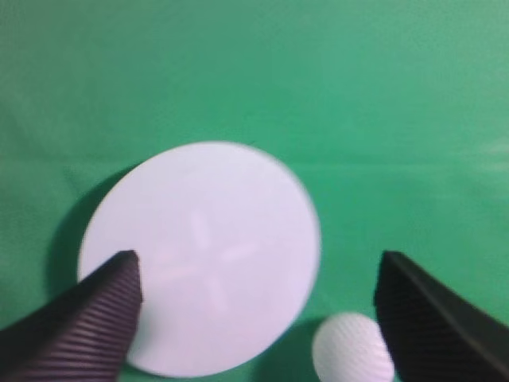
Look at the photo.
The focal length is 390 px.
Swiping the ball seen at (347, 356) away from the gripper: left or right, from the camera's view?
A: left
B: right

B

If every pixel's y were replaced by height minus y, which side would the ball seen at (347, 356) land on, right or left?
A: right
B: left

A

